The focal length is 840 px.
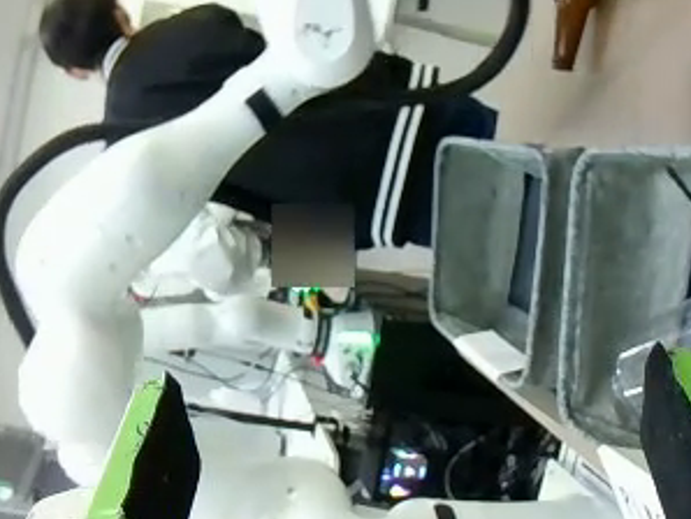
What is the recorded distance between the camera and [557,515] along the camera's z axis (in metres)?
0.965

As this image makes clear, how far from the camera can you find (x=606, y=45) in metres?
0.839

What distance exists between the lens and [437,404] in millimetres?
2082

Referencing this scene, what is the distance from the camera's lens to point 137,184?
68.2cm

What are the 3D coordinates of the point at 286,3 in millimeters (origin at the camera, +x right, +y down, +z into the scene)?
(-51, -216, 693)

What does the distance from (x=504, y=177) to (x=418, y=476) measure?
1.608 meters

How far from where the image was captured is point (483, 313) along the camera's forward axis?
3.249 feet

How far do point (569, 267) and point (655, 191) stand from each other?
0.303 feet

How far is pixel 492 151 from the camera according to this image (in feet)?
2.923

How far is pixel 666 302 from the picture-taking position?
65.0 centimetres

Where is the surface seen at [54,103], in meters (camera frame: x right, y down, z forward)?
(-2.041, -1.062, 5.616)

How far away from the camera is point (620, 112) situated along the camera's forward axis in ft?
2.636

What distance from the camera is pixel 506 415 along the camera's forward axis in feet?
7.191

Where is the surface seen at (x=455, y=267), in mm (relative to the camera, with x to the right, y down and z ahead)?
(128, 10, 985)

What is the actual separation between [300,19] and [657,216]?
1.095 feet
